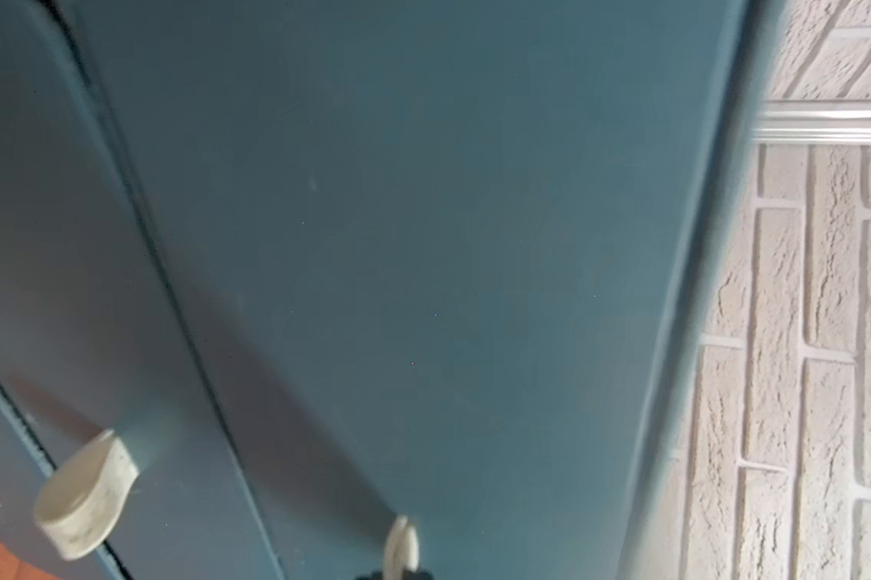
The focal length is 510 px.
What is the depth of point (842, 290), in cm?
53.0
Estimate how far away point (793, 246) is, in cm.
55.5
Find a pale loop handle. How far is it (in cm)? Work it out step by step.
Position in the image: (86, 490)
Opposite edges: (60, 467), (116, 523)
Apparent size = √((116 - 60)² + (523 - 467)²) = 79 px
Real size ≈ 1.8 cm
Depth = focal length · real size / apparent size = 510 · 1.8 / 79 = 11.6 cm
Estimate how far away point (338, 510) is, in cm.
10.4
